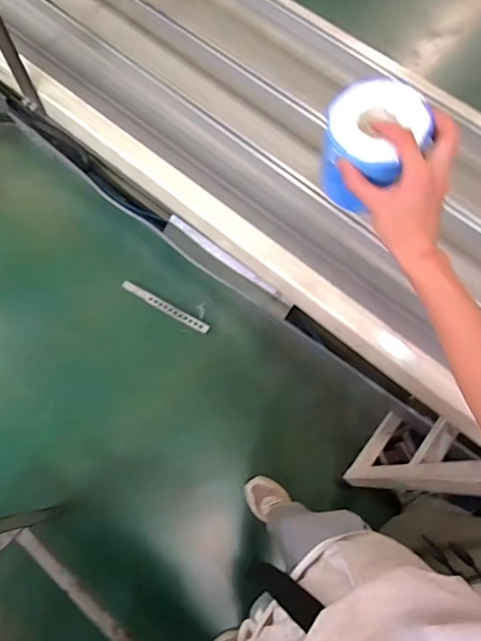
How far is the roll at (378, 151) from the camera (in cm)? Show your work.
Opposite edges: (364, 81), (364, 213)
Real size ≈ 15.2 cm
Size in the image = 213 - 81 = 132 px
Focal length ≈ 430 px
Distance = focal length × real size / size in the image = 430 × 15.2 / 132 = 49.5 cm
